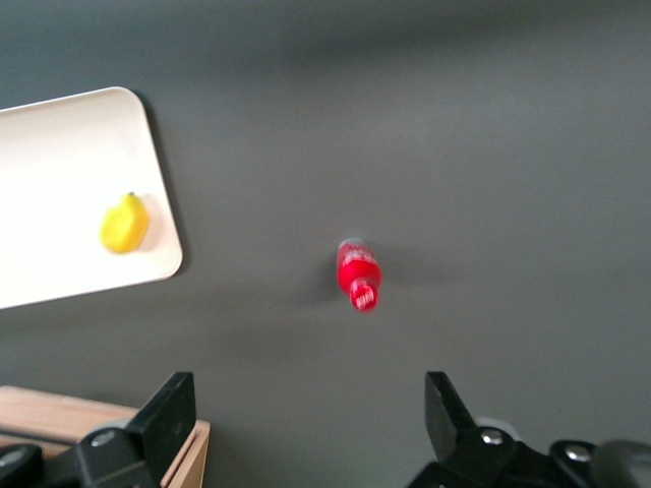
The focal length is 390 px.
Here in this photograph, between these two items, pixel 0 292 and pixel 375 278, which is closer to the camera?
pixel 375 278

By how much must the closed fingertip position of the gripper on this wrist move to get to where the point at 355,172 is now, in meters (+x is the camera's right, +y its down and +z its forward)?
(0.045, -0.153, 0.385)

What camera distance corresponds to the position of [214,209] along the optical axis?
0.547 meters

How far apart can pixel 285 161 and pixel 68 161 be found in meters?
0.297

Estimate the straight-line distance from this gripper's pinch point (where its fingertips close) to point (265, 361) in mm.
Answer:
457

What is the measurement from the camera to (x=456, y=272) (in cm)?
56.6

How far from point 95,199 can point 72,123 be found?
0.105 m

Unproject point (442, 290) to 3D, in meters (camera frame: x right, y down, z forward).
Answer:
(0.164, 0.067, 0.570)

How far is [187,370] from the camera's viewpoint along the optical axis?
1.932 ft

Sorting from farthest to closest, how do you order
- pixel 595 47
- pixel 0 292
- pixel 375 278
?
pixel 0 292, pixel 595 47, pixel 375 278

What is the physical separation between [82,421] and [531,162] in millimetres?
739

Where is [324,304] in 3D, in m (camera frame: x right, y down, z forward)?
(-0.007, 0.087, 0.572)

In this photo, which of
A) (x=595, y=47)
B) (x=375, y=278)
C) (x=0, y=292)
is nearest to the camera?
(x=375, y=278)

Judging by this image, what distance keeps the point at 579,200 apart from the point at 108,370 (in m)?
0.733

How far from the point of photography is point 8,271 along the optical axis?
558mm

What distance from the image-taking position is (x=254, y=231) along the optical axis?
0.553 meters

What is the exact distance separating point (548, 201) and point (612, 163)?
10.1 centimetres

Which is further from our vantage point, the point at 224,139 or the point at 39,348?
the point at 39,348

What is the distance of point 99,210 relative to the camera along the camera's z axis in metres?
0.545

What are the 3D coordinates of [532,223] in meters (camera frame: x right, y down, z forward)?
(0.288, -0.031, 0.554)

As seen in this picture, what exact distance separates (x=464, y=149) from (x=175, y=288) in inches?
17.80

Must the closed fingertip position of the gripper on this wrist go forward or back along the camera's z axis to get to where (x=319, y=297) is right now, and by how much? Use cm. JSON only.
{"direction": "forward", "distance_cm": 41.6}

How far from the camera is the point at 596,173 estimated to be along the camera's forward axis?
1.779ft

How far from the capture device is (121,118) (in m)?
0.524

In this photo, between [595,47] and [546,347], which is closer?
[595,47]

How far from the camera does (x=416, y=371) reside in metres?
0.592

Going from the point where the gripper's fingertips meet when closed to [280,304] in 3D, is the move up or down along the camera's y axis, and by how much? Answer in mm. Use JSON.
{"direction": "down", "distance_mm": 34}
